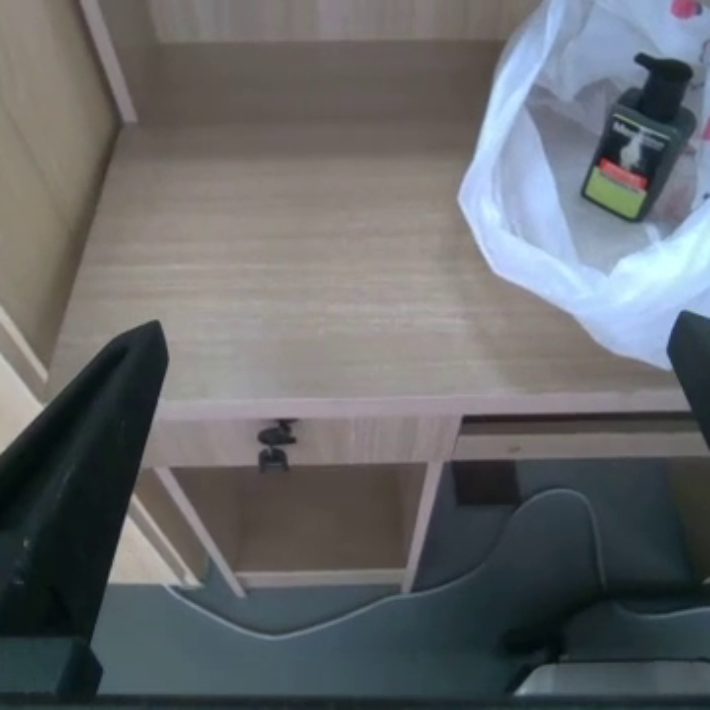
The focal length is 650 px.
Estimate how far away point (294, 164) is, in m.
0.62
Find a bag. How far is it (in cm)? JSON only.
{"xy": [620, 273], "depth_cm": 43.1}
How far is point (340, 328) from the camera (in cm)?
51.6
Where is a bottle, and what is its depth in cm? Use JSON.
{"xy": [651, 127], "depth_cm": 51.3}
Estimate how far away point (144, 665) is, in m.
1.03
